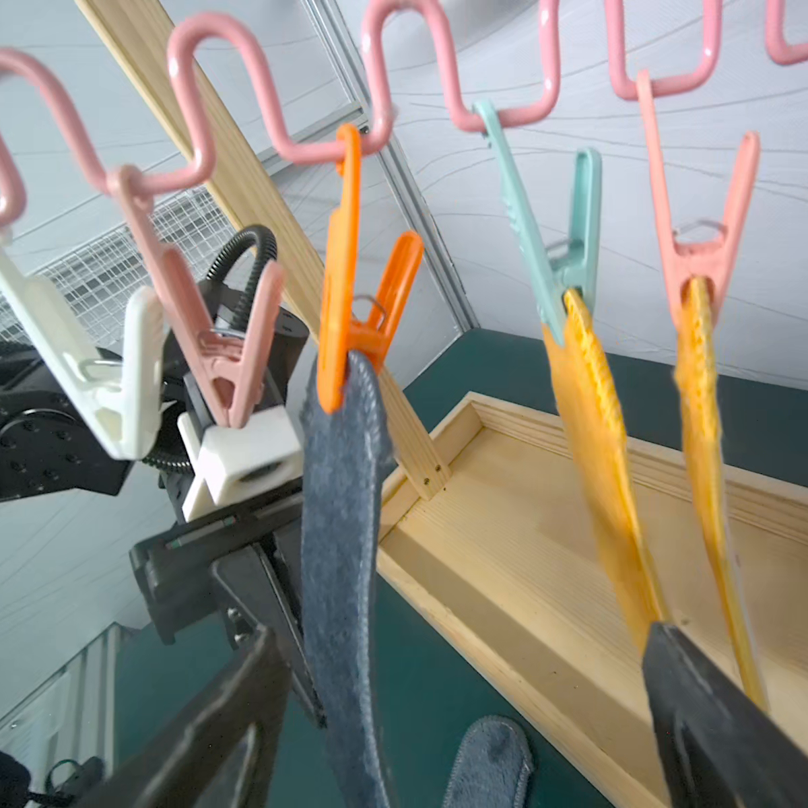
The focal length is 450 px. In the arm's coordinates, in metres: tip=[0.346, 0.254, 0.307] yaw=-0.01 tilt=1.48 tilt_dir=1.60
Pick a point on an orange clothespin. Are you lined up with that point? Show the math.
Orange clothespin: pixel (338, 304)
Spot straight below the gripper: below the picture
Gap right in the picture ~ -0.016 m
Gap up in the picture ~ 0.065 m
Picture right, in the arm's axes = (cos(yaw), sin(yaw)) = (cos(-0.01), sin(-0.01)) = (1.000, -0.010)
Picture up, in the arm's axes = (-sin(yaw), cos(yaw)) = (0.010, 1.000)
Move = gap right * picture right + gap up * picture up = -0.016 * (1.000, -0.010) + 0.065 * (0.010, 1.000) = (-0.015, 0.065) m
New position = tip + move = (0.346, 0.254) + (-0.015, 0.065) = (0.331, 0.319) m
Distance to move = sqrt((-0.015)**2 + 0.065**2) = 0.067 m
Lined up (within 0.02 m)? 0.067 >= 0.02, so no
